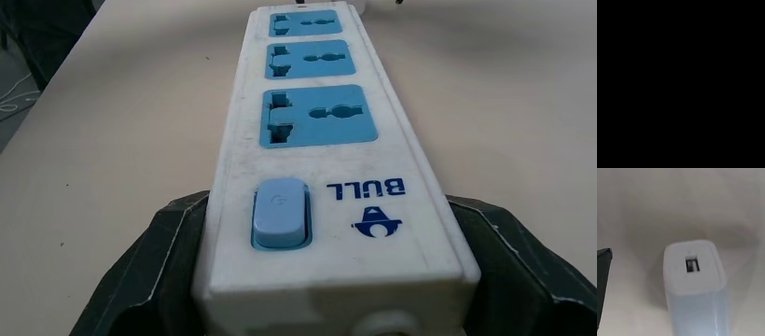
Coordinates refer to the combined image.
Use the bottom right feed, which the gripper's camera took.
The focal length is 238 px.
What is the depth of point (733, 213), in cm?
10.2
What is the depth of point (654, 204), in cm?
10.0
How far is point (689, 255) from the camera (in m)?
0.097
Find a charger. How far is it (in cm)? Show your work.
Pixel: (695, 300)
Edges: (669, 313), (726, 306)
Size in the image = sqrt((726 - 669)**2 + (313 - 306)**2) = 57 px
Physical size ~ 2.3 cm
Depth = focal length * physical size / size in the image = 238 * 2.3 / 57 = 9.6 cm
